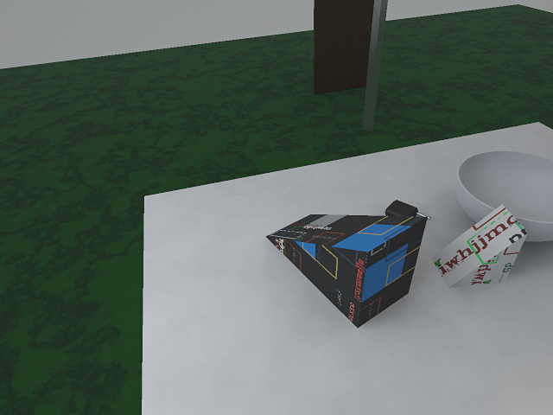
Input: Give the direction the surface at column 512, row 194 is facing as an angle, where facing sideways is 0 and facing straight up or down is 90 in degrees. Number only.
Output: 53
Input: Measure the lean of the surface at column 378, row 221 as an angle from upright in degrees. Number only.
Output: 58
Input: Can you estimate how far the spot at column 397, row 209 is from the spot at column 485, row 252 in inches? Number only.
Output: 5
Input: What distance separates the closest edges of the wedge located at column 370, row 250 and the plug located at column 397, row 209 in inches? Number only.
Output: 3
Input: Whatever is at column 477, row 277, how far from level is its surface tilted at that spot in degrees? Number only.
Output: 90
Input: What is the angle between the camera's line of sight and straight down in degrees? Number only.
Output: 52
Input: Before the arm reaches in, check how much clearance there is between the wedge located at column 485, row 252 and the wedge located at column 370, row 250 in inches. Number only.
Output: 2
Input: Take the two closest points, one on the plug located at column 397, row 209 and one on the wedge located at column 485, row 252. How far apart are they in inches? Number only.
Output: 2
